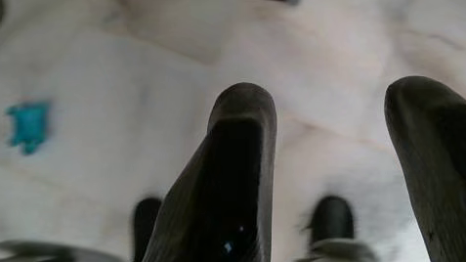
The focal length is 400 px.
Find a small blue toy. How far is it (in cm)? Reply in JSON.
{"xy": [29, 124], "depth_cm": 66.9}
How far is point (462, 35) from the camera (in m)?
0.641
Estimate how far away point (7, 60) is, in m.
0.707
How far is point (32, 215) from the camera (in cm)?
64.5
